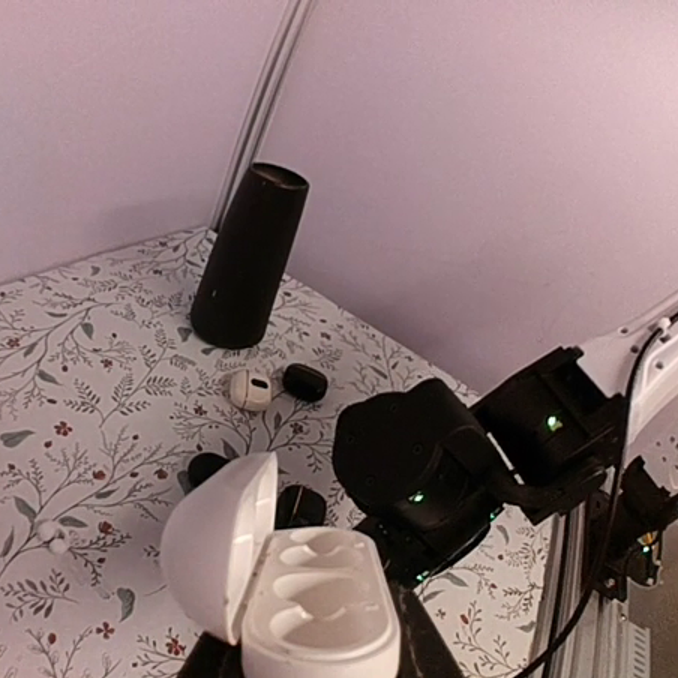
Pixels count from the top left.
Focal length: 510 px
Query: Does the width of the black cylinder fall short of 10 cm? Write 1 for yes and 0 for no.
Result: 1
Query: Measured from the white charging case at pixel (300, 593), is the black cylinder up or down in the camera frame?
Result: Up
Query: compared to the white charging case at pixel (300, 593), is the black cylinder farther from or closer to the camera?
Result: Farther
